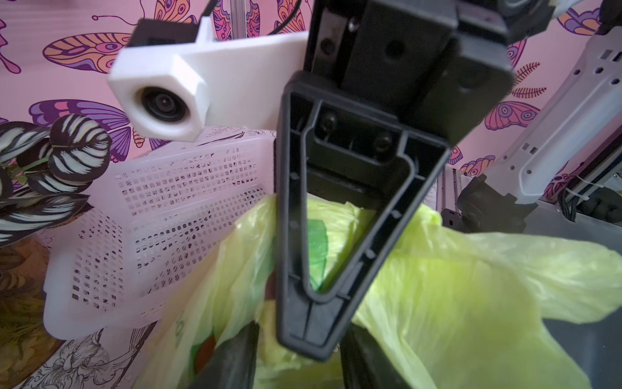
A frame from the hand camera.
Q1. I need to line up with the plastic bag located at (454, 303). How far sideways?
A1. 5.7 centimetres to the right

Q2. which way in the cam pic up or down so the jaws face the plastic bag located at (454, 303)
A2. Up

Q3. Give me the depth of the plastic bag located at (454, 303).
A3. Approximately 8.1 centimetres

